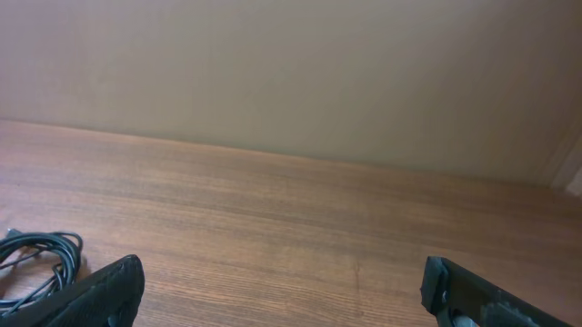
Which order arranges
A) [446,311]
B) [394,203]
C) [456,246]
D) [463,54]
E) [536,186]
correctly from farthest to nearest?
[536,186] → [463,54] → [394,203] → [456,246] → [446,311]

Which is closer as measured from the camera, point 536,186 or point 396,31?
point 396,31

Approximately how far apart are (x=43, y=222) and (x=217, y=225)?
22.0 centimetres

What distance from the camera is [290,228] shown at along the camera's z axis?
0.410 metres

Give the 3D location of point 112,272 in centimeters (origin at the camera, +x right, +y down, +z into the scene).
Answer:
(-4.7, 2.9, 7.8)

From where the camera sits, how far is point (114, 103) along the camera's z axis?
0.633 metres

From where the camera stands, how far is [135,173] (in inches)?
19.99

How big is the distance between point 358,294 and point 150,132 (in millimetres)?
552

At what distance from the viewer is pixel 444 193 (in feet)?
1.790

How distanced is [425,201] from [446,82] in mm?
230

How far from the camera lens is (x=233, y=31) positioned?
54.7cm

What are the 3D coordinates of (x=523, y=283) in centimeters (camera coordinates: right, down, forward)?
(28.5, 14.7, 35.3)

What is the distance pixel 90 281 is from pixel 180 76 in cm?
58.6

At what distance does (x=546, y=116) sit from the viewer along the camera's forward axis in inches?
22.00

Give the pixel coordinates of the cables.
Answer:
[35, 251]

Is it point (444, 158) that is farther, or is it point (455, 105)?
point (444, 158)

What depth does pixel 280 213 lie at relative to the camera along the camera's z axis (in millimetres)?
441

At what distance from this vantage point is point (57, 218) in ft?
1.255
